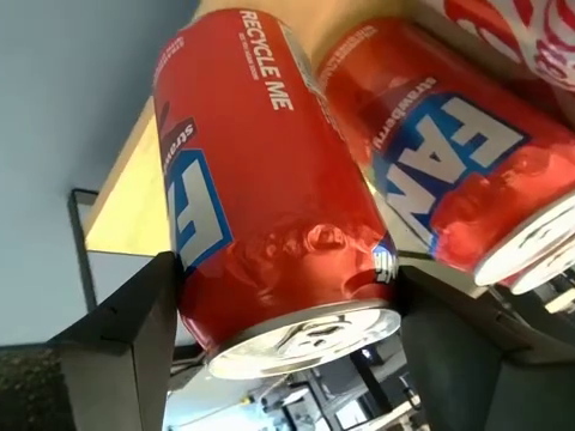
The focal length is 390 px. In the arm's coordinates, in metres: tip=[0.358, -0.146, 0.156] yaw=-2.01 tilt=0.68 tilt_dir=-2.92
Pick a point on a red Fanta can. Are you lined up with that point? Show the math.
Red Fanta can: at (272, 196)
Spot straight below the gripper: (292, 282)
Offset right in the picture: about 0.000 m
Offset up in the picture: about 0.024 m
Picture right, in the arm's axes = (cos(yaw), sin(yaw)) = (cos(-2.01), sin(-2.01)) = (-0.425, -0.905)
Picture up, in the arm's axes = (-sin(yaw), cos(yaw)) = (0.905, -0.425)
Move = offset right * picture right + offset up * picture up = 0.000 * (-0.425, -0.905) + 0.024 * (0.905, -0.425) = (0.022, -0.010) m
Target = tip + move = (0.358, -0.146) + (0.022, -0.010) = (0.380, -0.156) m
Distance to move = sqrt(0.022^2 + (-0.010)^2) = 0.024 m
Lined up (within 0.02 m)? 0.024 >= 0.02, so no
